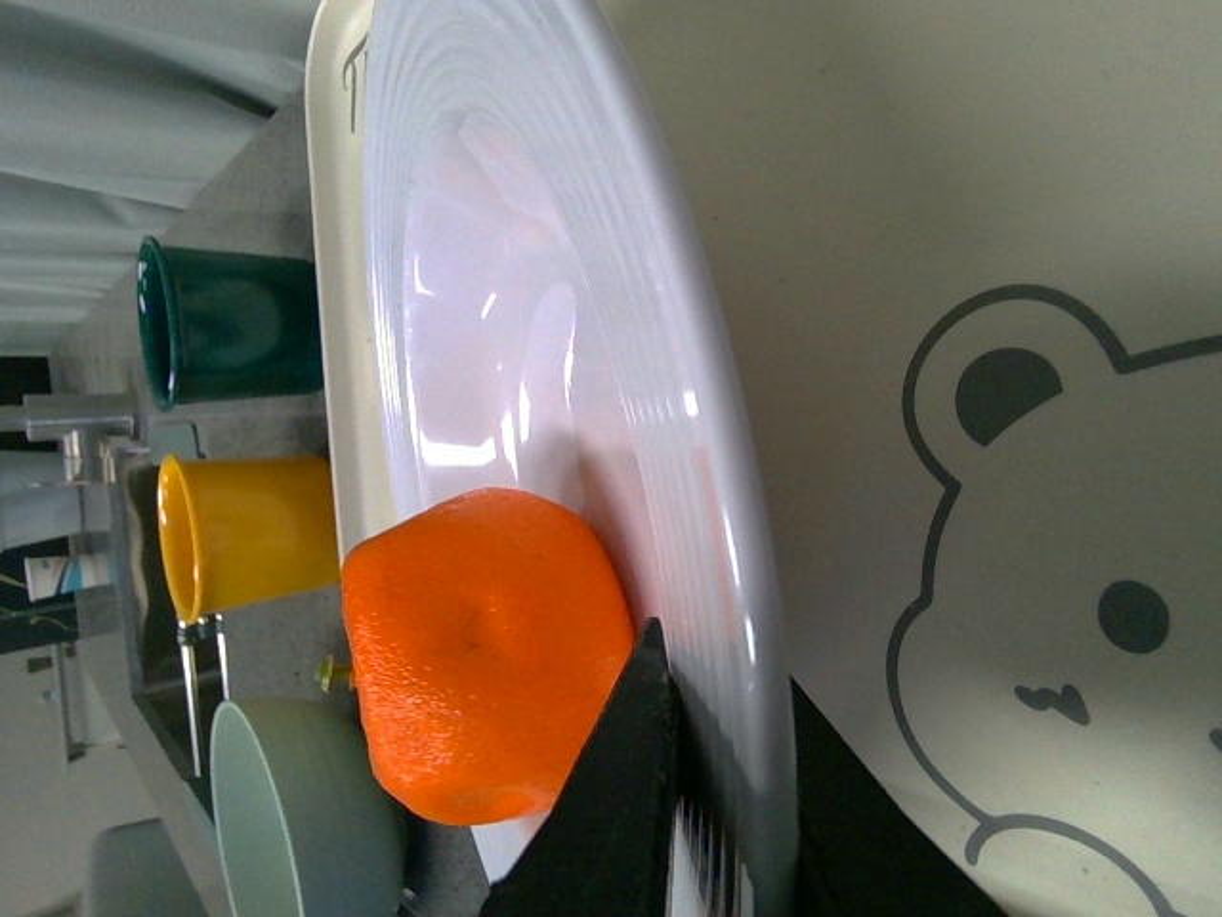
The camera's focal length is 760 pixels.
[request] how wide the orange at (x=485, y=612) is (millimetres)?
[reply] 53 mm
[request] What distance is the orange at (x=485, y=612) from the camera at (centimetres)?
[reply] 13.4 cm
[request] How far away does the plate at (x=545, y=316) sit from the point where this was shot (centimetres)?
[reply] 16.2 cm
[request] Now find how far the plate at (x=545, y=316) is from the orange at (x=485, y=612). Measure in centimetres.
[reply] 6.4 cm
